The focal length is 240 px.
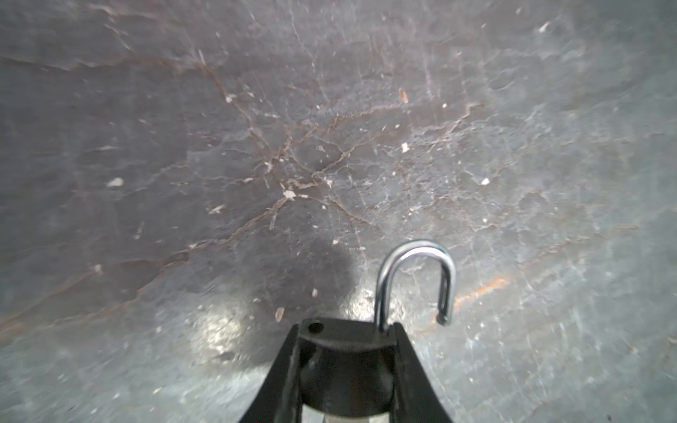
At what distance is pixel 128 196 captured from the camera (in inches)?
3.98

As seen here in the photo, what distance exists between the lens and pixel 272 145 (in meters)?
0.11

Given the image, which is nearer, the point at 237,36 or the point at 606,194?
the point at 237,36

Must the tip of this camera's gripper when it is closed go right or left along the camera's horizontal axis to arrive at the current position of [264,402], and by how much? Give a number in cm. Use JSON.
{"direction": "left", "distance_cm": 1.9}

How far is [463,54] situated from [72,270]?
20.9 cm

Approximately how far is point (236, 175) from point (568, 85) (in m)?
0.20

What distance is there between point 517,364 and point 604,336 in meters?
0.07

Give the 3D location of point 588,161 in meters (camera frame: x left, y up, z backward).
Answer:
(-0.158, 0.025, -0.152)

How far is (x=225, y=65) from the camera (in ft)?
0.35

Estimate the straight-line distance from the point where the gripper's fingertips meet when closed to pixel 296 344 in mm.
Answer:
22

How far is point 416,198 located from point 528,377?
0.13 metres

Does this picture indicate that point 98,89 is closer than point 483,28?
Yes

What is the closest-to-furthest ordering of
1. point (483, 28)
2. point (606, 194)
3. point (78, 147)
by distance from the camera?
point (78, 147) < point (483, 28) < point (606, 194)

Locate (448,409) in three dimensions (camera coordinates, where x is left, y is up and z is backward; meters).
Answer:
(-0.061, -0.110, -0.136)

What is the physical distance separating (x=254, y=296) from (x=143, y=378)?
0.06 meters

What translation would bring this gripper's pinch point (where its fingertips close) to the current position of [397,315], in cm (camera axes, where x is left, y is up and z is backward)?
(-3.0, -0.5, -3.4)

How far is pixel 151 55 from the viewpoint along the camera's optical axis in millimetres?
101

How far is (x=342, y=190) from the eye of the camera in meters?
0.12

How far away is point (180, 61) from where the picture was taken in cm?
10.3

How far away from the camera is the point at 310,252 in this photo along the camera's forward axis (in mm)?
117

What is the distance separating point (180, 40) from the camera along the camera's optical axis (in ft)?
0.34

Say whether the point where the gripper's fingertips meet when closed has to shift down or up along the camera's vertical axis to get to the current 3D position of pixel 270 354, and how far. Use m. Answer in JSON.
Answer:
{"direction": "down", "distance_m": 0.017}

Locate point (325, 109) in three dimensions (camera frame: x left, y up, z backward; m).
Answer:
(0.008, 0.044, -0.117)

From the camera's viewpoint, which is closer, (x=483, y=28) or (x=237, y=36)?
(x=237, y=36)

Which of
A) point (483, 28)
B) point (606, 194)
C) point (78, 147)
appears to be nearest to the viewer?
point (78, 147)

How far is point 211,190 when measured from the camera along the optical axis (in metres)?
0.11

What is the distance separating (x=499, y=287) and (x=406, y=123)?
10.6 centimetres
